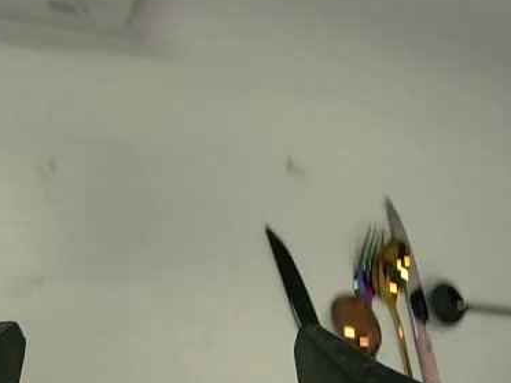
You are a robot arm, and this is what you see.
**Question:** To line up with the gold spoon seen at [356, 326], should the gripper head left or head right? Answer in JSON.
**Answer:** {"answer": "right"}

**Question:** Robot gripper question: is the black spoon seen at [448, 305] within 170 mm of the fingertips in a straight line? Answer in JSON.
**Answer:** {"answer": false}

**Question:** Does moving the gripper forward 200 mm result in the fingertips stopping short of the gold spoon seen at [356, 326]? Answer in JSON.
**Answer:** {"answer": false}

